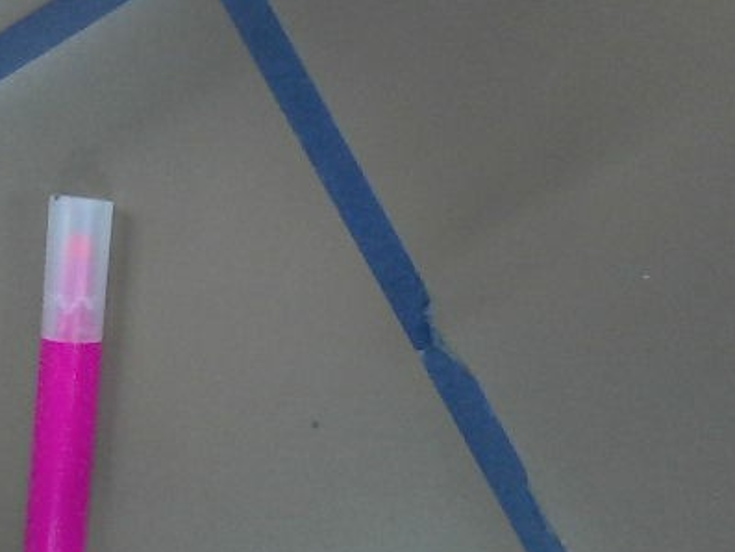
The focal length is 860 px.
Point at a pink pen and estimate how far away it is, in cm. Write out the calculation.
Location: (78, 223)
Endpoints: (33, 439), (92, 444)
Apparent size = √((92 − 33)² + (444 − 439)²) = 59 px
Actual size ≈ 1.5 cm
Depth = focal length × actual size / apparent size = 860 × 1.5 / 59 = 21.9 cm
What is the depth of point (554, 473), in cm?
21.7
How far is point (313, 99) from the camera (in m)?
0.210
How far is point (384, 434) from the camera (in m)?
0.219
